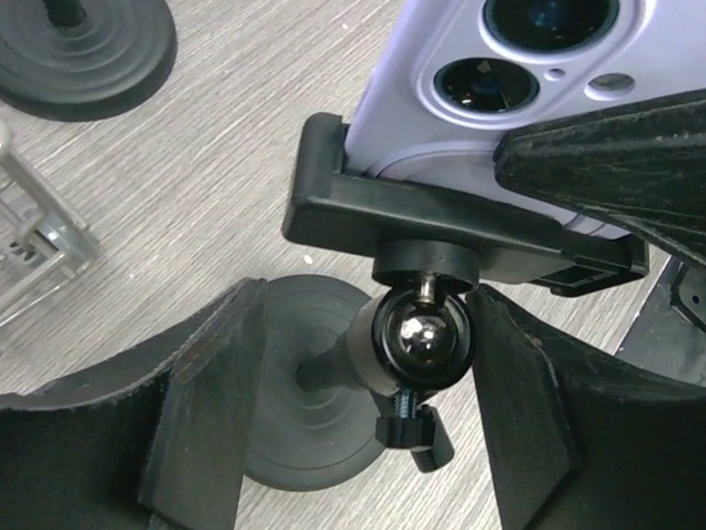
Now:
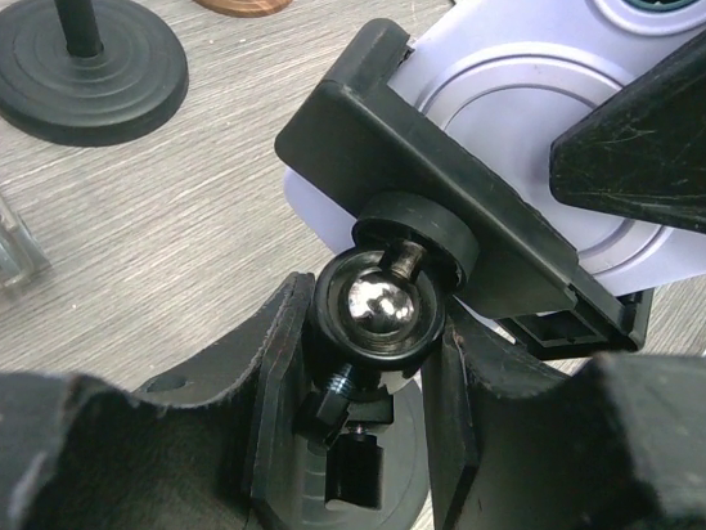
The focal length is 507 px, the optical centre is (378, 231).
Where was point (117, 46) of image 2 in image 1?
[99, 9]
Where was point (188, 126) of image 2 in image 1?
[188, 81]
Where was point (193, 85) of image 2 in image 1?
[182, 35]
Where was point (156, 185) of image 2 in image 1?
[173, 148]
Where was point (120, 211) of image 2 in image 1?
[147, 179]
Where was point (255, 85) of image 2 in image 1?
[243, 25]
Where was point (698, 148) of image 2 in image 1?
moved
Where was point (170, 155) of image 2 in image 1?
[178, 114]
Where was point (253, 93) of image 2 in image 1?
[243, 34]
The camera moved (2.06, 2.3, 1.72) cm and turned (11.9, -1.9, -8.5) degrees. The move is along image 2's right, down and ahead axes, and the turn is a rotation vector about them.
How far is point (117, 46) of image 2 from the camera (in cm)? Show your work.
In image 1: (99, 9)
Lens distortion: small
With the camera's turn undone = (99, 9) rotated by (-11.9, 1.9, 8.5) degrees = (164, 94)
Shift in y = 94 - 46 = 48 px
Pixels from centre = 94 - 231 = -137 px
Depth = (focal length * move down - pixels from centre * move ahead) / shift = (507 * 2.3 - (-137) * 1.72) / 48 = (1166.1 - (-235.64)) / 48 = 1401.74 / 48 = 29.2 cm
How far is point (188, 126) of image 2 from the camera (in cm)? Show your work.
In image 1: (188, 81)
Lens distortion: small
With the camera's turn undone = (188, 81) rotated by (-11.9, 1.9, 8.5) degrees = (230, 168)
Shift in x = 230 - 188 = 42 px
Pixels from centre = 230 - 378 = -148 px
Depth = (focal length * move right - pixels from centre * move ahead) / shift = (507 * 2.06 - (-148) * 1.72) / 42 = (1044.42 - (-254.56)) / 42 = 1298.98 / 42 = 30.9 cm
